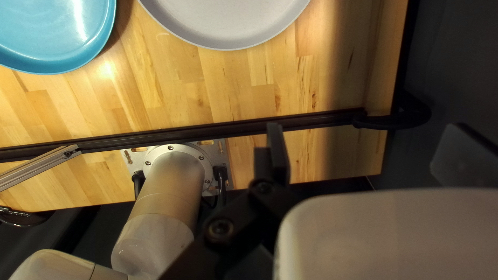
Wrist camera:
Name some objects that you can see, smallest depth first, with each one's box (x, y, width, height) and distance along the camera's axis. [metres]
1. gray plate: [139, 0, 171, 50], 0.382 m
2. blue plate: [0, 0, 116, 74], 0.385 m
3. black clamp: [352, 90, 79, 40], 0.430 m
4. black metal rail: [0, 108, 366, 55], 0.454 m

